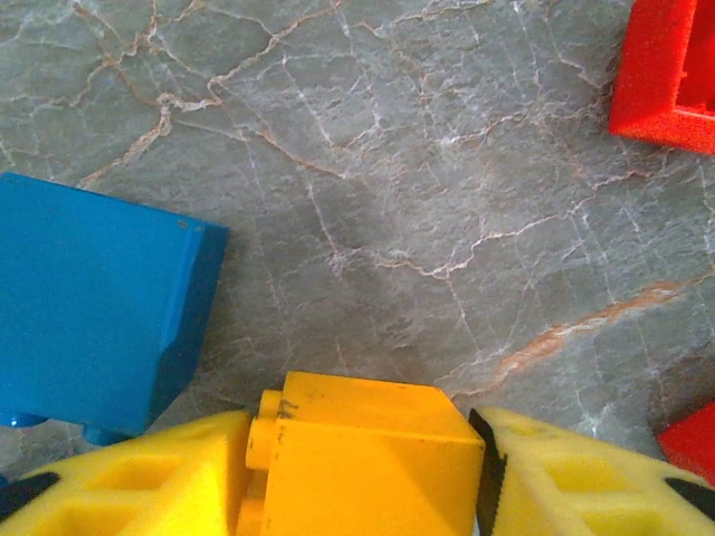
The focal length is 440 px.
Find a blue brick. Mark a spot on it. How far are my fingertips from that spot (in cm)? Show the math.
Where the fingertips would meet: at (357, 431), depth ≈ 9.4 cm
Blue brick: at (107, 279), depth ≈ 7.2 cm
Forward = object depth - fingertip depth = 7.2 - 9.4 = -2.2 cm
Right of the fingertips ≈ -4.2 cm
Down from the fingertips ≈ -3.3 cm
Straight-line distance = √(forward² + right² + down²) = √((-2.2)² + (-4.2)² + (-3.3)²) = 5.8 cm
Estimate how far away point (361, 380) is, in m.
0.107
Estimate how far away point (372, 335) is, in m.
0.108
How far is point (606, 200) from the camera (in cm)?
11.1
